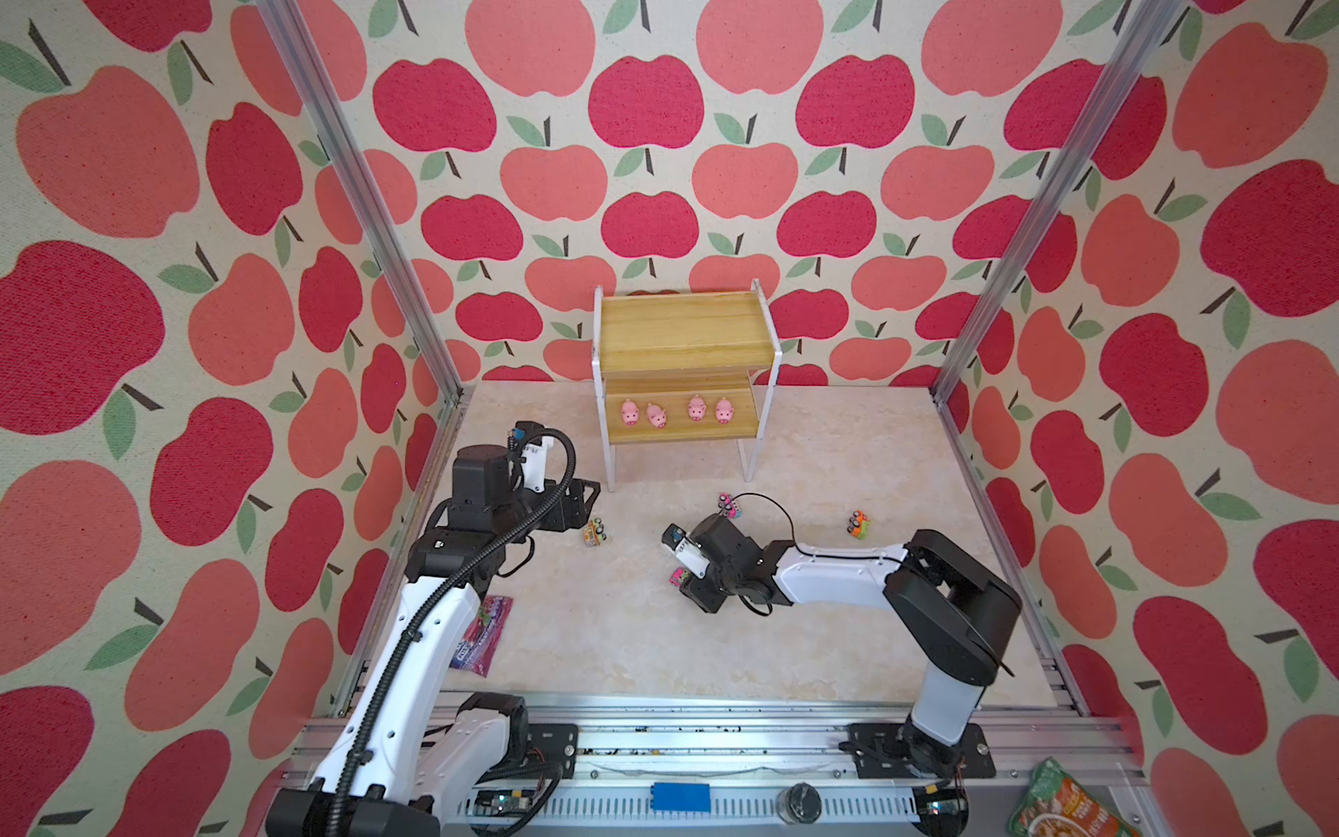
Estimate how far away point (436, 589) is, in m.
0.486
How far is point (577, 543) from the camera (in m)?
0.974
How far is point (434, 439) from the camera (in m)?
1.203
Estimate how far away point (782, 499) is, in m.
1.039
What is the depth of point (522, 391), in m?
1.240
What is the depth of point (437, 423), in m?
1.226
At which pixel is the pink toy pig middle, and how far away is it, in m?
(657, 416), 0.936 m
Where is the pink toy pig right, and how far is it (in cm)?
(630, 413), 94.3 cm
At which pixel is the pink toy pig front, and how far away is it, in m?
(724, 409), 0.950 m
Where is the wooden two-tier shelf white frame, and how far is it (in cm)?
(671, 367), 80.2 cm
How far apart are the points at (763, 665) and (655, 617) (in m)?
0.195
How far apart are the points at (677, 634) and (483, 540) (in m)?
0.457
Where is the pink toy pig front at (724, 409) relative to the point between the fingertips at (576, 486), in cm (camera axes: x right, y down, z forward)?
24.2, -12.6, 17.9
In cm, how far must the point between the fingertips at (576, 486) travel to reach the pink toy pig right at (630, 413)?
22.0
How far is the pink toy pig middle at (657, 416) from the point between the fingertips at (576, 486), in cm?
23.2
